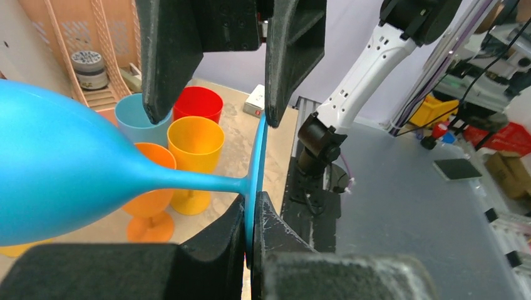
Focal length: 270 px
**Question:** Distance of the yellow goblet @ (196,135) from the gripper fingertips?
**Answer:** About 314 mm.

